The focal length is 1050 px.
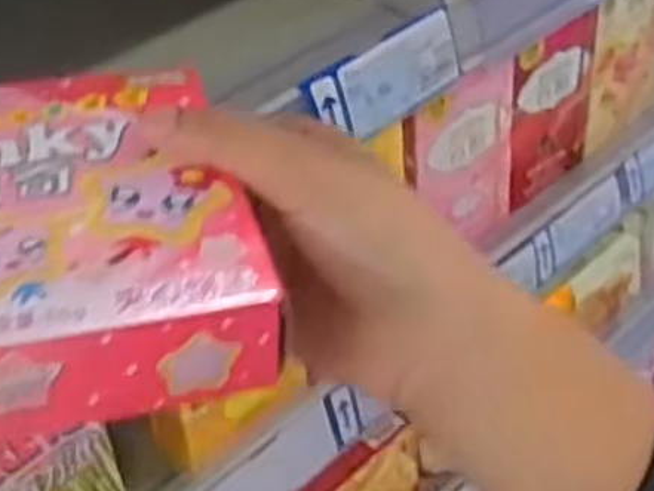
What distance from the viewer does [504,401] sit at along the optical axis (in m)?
0.31

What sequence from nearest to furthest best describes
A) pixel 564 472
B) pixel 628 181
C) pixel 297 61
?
1. pixel 564 472
2. pixel 297 61
3. pixel 628 181

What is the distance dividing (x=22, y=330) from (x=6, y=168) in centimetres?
6.5

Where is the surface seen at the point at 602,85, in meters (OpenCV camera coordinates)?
(0.193, -0.113, 0.732)

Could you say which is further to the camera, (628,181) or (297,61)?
(628,181)

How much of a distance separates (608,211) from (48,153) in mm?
518

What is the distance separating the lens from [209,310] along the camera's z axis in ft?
0.88

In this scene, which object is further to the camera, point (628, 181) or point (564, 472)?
point (628, 181)

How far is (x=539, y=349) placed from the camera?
0.991 ft

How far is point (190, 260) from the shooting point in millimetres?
278

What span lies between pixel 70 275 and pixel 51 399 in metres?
0.03

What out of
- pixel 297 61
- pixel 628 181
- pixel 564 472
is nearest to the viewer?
pixel 564 472

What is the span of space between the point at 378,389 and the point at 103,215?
10.0 cm

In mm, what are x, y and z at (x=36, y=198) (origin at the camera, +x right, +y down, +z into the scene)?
(-81, -14, 292)

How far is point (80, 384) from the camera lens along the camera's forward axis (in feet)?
0.88

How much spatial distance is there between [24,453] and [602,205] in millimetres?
437

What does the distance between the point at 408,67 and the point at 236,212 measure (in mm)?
234

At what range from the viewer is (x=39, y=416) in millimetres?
269

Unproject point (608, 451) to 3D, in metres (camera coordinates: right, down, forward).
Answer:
(0.080, 0.058, 0.308)

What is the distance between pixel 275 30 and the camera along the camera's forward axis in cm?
54.5

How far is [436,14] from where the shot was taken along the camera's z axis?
0.51 metres

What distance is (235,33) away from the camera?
548 mm
